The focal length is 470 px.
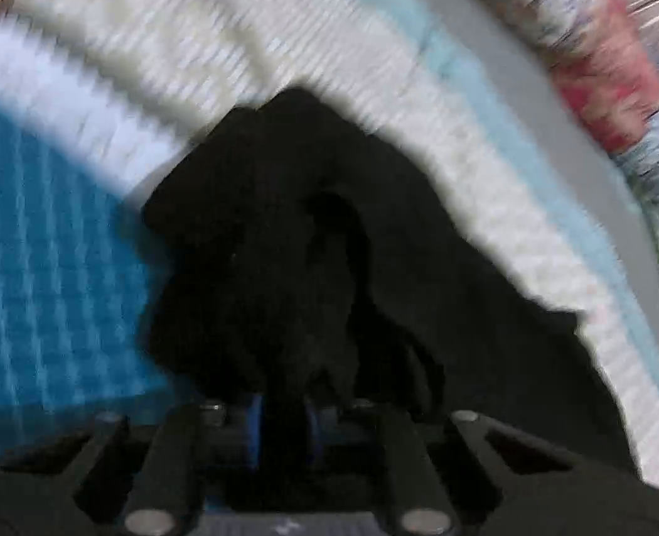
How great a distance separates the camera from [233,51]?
0.799 ft

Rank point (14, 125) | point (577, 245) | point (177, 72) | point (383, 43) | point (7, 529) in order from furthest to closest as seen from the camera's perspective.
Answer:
1. point (577, 245)
2. point (383, 43)
3. point (177, 72)
4. point (14, 125)
5. point (7, 529)

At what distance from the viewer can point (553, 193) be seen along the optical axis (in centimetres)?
51.3

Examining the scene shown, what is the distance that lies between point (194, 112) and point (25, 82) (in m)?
0.087

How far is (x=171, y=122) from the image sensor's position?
0.209 metres

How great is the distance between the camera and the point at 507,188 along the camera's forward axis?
1.419ft

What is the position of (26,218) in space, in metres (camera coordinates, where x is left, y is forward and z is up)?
(0.115, 0.151, 0.019)

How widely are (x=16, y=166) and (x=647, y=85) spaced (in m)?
0.871

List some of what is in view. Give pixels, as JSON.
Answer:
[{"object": "black pants", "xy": [312, 251]}]

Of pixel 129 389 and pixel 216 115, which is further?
pixel 216 115

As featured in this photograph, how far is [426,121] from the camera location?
36.5cm

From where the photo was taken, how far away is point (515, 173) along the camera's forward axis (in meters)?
0.458

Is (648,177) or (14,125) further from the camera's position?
(648,177)

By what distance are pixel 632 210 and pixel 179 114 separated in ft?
2.792

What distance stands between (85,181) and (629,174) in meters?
0.902

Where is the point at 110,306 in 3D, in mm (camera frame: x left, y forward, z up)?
(83, 165, -15)

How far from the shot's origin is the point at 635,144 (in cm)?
69.1

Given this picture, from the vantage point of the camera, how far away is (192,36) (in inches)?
9.07
